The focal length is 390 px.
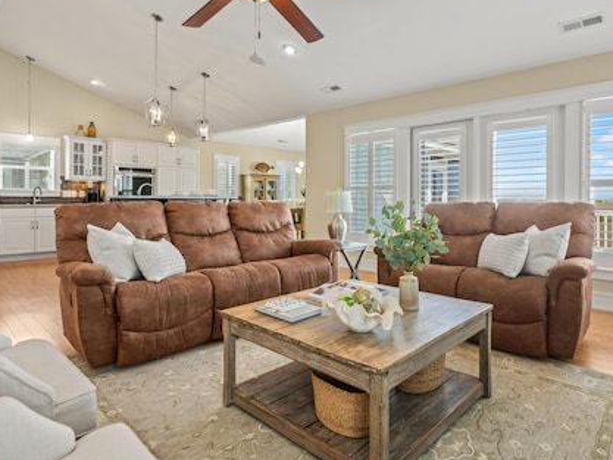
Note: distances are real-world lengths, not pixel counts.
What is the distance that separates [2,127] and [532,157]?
8.32 meters

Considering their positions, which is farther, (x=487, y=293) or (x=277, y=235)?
(x=277, y=235)

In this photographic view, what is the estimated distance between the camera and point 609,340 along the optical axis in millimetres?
2805

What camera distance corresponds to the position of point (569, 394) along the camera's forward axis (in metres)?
2.05

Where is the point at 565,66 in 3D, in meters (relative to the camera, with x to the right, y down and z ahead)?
(2.65, -1.67, 3.62)

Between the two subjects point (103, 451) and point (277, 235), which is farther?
point (277, 235)

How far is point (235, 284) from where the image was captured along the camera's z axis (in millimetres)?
3025

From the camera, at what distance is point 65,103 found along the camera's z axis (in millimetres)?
7713

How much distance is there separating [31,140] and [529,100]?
7937 millimetres

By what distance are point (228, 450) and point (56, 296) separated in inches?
142

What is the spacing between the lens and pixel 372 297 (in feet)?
5.75

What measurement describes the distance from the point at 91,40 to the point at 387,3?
4.59 metres

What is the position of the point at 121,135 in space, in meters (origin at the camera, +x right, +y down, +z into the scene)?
(-3.74, -1.97, 8.35)

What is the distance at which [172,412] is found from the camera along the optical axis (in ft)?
6.92

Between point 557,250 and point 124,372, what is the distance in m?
3.01

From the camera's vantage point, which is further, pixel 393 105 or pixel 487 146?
pixel 393 105

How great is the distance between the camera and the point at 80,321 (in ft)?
8.20

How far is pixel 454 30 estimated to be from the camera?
3.52 m

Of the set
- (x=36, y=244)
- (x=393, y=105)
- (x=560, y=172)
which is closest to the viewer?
(x=560, y=172)

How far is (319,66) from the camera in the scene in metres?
4.79

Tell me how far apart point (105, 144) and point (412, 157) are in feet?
19.9

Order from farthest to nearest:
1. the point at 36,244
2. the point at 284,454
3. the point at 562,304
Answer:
1. the point at 36,244
2. the point at 562,304
3. the point at 284,454

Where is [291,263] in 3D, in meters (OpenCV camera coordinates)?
(-0.10, 0.28, 3.44)
